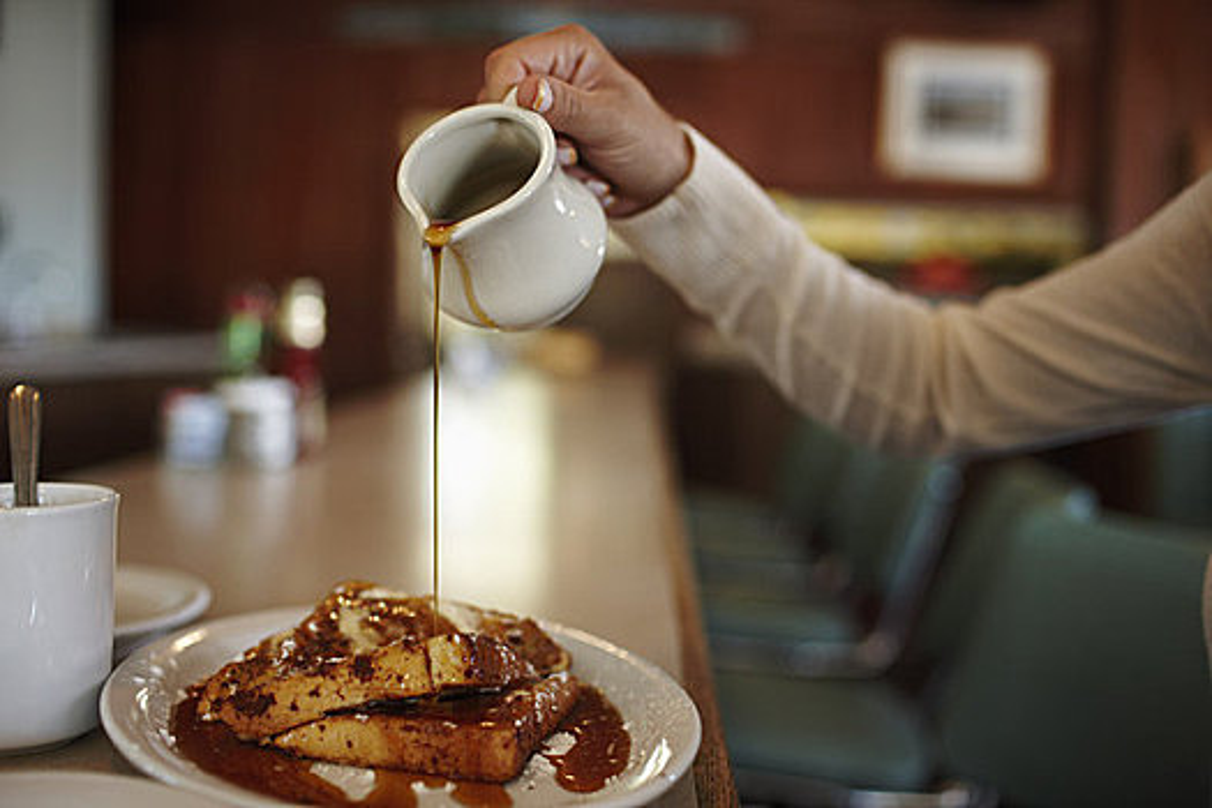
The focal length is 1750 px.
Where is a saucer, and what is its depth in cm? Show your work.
Location: (153, 603)
Opposite edges: (114, 626), (202, 580)
Size in the image = √((202 - 114)² + (626 - 580)²) = 99 px
Real size ≈ 4.6 cm
Distance from the camera = focal length × real size / size in the image = 1750 × 4.6 / 99 = 81.3 cm
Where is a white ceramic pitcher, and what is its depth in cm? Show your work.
Location: (502, 218)
Opposite edges: (451, 114), (552, 322)
Size in the image = √((552 - 451)² + (322 - 114)²) = 231 px
Real size ≈ 10.2 cm
Distance from the camera = focal length × real size / size in the image = 1750 × 10.2 / 231 = 77.3 cm
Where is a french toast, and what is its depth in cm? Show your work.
Location: (375, 661)
Opposite edges: (199, 693), (545, 633)
Size in the image = √((545 - 199)² + (693 - 633)²) = 351 px
Real size ≈ 13.6 cm
Distance from the camera = focal length × real size / size in the image = 1750 × 13.6 / 351 = 67.8 cm
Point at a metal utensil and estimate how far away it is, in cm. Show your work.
Location: (24, 442)
Opposite edges: (24, 386), (24, 506)
Size in the image = 506 - 386 = 120 px
Real size ≈ 4.7 cm
Distance from the camera = focal length × real size / size in the image = 1750 × 4.7 / 120 = 68.5 cm
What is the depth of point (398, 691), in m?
0.662
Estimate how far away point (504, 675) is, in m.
0.684
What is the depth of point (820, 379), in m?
1.038
